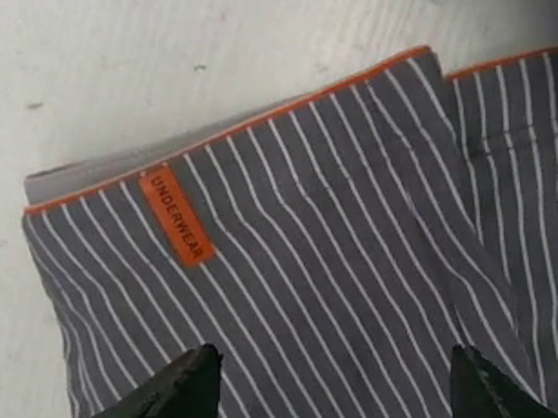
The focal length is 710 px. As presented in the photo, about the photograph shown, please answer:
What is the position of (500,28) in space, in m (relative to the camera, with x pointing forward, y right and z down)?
(0.206, 0.066, -0.054)

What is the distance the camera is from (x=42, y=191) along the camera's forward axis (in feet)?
0.732

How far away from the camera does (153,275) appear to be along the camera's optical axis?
0.711ft

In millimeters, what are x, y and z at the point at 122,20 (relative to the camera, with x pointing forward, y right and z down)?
(226, -47, -57)

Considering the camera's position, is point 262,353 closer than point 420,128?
No

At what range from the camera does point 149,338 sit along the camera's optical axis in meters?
0.223

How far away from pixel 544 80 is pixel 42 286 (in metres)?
0.160

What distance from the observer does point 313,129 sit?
0.202 meters

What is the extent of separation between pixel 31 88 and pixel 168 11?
4.9 cm

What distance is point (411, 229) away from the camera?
0.673 ft

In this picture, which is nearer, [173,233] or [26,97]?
[173,233]

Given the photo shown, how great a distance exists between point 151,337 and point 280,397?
0.044m

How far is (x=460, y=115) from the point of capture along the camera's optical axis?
0.203 meters

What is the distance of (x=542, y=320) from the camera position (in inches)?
7.98

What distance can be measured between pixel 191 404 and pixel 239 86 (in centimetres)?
12.0

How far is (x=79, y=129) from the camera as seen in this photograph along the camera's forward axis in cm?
22.9

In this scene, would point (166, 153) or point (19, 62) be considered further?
point (19, 62)

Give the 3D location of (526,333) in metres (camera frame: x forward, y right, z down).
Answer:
(0.203, 0.074, 0.037)

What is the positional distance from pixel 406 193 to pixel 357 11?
57mm

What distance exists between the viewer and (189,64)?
22.2 centimetres
